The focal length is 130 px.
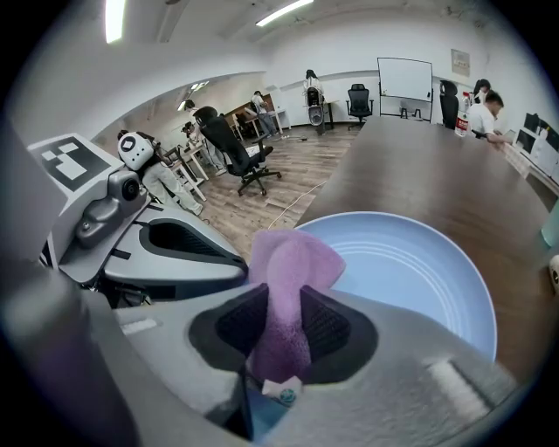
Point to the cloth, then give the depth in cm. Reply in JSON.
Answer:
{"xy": [293, 262], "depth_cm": 10.7}

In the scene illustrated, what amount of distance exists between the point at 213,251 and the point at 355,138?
513 millimetres

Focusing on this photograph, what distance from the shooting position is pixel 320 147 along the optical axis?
2452 millimetres

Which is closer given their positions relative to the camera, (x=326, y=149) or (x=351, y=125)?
(x=326, y=149)

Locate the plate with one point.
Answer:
(411, 271)

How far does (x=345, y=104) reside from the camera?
2761 mm

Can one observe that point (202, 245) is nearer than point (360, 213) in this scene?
Yes

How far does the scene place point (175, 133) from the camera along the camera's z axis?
323.2cm

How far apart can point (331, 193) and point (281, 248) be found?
6.06 inches

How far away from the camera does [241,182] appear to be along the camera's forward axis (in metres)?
2.20

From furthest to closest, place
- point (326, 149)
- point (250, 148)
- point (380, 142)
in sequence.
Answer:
1. point (326, 149)
2. point (250, 148)
3. point (380, 142)

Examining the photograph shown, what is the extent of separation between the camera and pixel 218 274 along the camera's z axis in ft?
0.30

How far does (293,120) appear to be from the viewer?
398.1cm

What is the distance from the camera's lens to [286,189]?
5.524ft

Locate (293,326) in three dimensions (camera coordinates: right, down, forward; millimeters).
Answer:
(9, 89, 92)

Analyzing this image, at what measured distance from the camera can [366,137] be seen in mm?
365

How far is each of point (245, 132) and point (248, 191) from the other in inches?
157.86

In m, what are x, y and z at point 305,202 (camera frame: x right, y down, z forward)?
(0.250, -0.192, 1.426)

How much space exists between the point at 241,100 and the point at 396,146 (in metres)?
5.63
